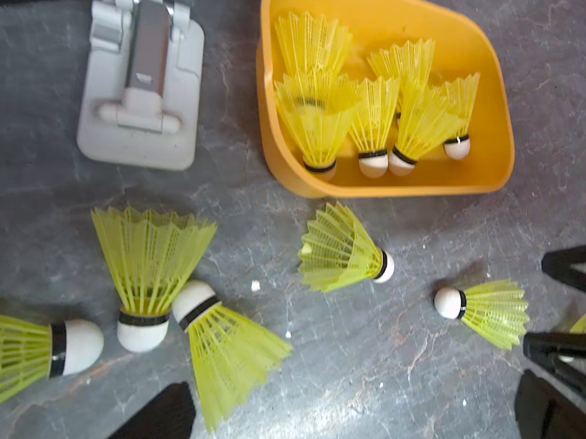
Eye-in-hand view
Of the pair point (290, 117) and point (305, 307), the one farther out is point (305, 307).
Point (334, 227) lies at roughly 26.9 cm from the camera.
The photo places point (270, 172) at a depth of 28.2 cm.
